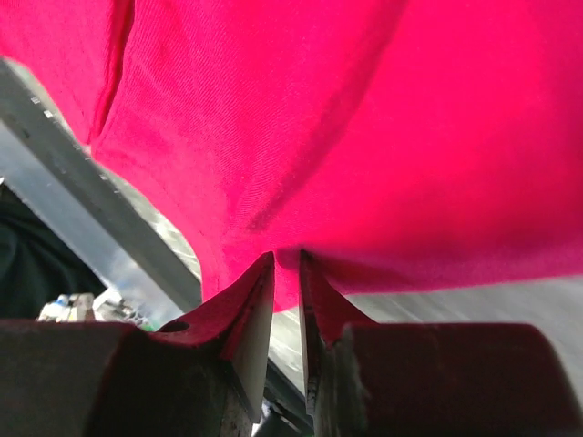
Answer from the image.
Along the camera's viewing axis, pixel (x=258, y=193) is 12.9 centimeters out.
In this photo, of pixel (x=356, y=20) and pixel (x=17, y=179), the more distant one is pixel (x=17, y=179).
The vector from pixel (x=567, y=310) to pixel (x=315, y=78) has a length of 8.5 centimeters.
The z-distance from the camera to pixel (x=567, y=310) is 8.8 centimeters.
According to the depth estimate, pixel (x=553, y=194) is 7.2 centimeters from the camera.
